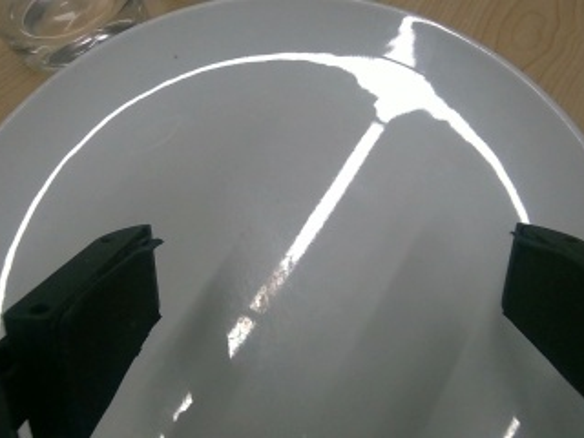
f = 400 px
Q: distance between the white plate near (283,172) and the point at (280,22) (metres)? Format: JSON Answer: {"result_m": 0.061}
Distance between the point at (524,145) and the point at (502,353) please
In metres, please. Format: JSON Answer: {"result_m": 0.066}
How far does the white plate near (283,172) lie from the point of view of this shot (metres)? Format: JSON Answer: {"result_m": 0.142}
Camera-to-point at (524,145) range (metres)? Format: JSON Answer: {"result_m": 0.127}
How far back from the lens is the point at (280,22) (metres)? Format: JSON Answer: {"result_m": 0.153}
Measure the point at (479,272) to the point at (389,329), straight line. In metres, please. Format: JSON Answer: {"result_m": 0.033}
